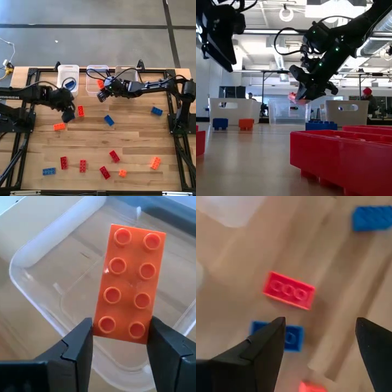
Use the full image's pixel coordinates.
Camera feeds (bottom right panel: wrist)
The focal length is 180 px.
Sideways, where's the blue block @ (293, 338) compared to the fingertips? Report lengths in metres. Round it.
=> Left: 0.03m
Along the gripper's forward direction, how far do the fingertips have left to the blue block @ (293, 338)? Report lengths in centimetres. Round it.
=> Approx. 9cm
